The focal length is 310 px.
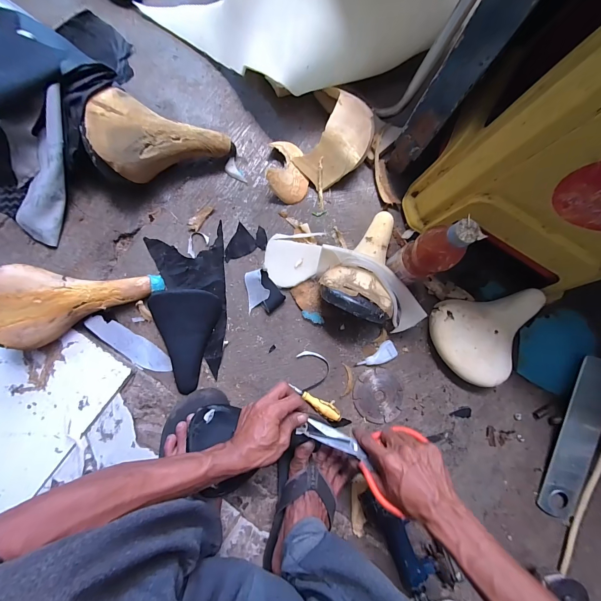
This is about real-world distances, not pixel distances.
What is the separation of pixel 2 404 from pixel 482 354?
0.833 meters

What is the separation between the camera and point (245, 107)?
0.622 meters

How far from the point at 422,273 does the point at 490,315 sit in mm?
180

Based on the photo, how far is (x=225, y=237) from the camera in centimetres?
59.1

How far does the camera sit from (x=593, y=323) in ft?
2.348

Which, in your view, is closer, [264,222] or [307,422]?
[307,422]

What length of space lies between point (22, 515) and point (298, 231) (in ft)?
1.712

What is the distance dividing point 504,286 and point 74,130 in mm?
815

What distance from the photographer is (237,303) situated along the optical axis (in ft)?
1.902

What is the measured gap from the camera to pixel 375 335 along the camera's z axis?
59.6 cm

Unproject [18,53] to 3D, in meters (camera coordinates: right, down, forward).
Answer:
(-0.447, -0.391, 0.484)

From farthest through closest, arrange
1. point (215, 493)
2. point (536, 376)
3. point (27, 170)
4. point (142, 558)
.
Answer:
1. point (536, 376)
2. point (27, 170)
3. point (215, 493)
4. point (142, 558)

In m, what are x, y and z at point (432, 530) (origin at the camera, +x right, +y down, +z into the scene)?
(0.163, 0.284, 0.378)

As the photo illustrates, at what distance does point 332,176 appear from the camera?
59.3 cm

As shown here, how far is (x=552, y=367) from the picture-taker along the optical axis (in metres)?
0.612

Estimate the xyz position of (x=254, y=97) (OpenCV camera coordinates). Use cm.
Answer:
(-9.3, -41.3, 62.3)

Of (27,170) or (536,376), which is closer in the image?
(27,170)

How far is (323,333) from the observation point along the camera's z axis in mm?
590

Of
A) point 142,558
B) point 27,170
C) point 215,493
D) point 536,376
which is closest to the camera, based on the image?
point 142,558

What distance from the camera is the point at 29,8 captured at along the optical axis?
0.591 metres

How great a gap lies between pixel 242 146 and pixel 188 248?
0.236 m

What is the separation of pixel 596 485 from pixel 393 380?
17.22 inches

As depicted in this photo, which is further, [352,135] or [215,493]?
[352,135]
